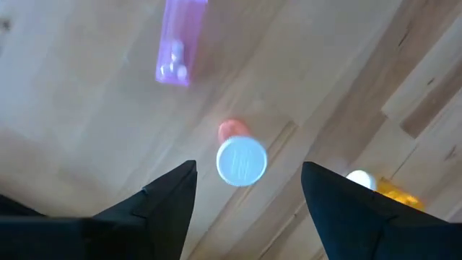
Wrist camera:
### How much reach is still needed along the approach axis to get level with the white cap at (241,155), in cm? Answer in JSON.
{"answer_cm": 0.7}

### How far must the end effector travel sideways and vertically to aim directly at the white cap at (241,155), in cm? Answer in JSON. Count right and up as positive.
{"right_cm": -0.6, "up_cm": 0.6}

